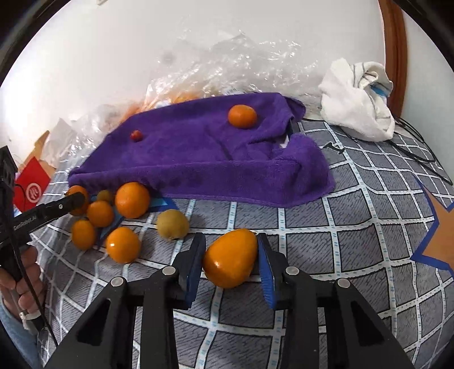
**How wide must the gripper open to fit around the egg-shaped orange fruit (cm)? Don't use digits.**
Three centimetres

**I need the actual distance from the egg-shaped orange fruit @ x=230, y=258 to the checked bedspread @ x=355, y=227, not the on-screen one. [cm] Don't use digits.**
Ten centimetres

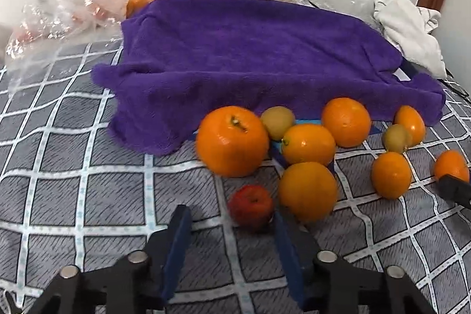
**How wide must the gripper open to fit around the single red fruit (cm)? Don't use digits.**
Two centimetres

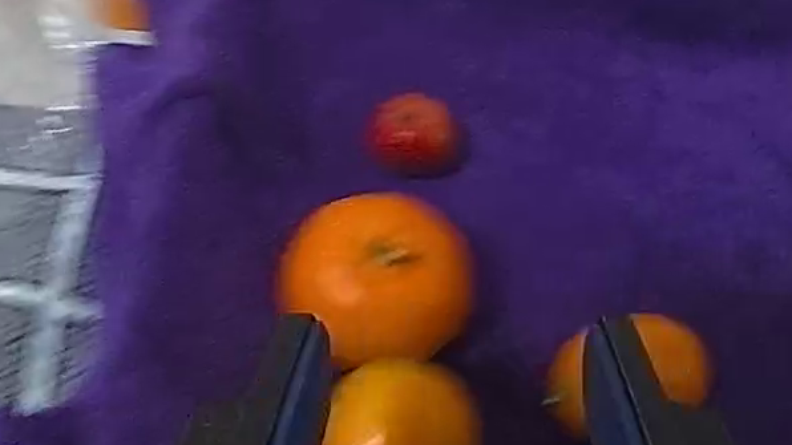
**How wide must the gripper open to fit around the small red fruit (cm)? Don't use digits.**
Three centimetres

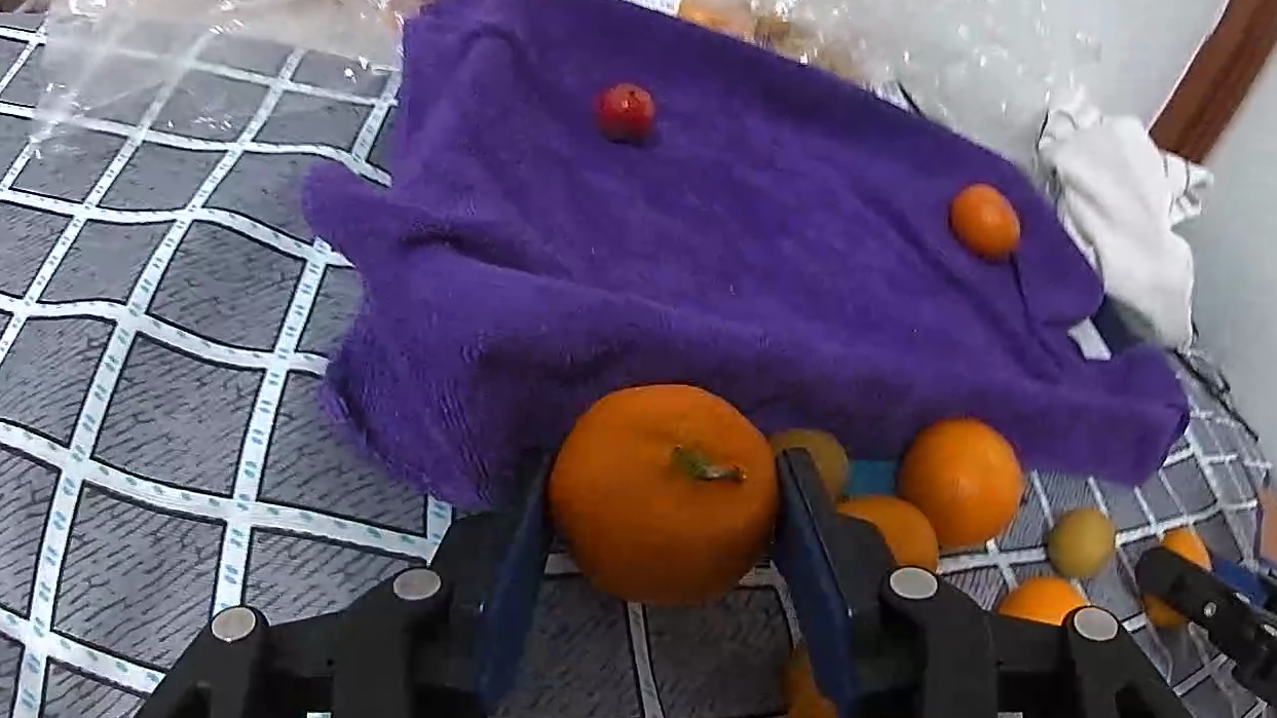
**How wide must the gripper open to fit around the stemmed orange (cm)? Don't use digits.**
Four centimetres

